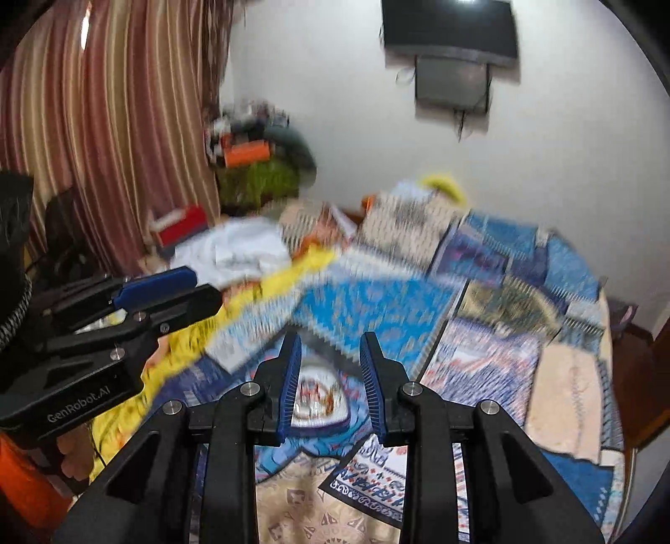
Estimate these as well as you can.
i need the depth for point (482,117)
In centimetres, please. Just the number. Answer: 99.2
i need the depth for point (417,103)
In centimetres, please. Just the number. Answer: 115.0
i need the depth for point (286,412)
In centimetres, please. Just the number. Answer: 7.5
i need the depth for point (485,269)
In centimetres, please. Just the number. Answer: 60.2
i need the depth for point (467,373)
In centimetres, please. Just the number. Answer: 28.6
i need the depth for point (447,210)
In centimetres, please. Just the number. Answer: 69.9
